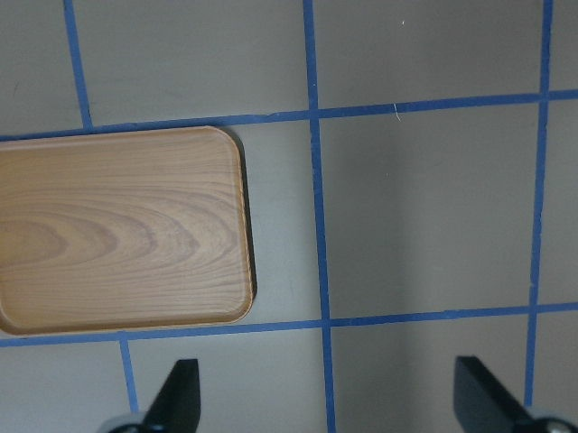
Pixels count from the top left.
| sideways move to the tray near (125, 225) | 199 mm left |
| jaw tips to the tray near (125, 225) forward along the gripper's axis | 312 mm |
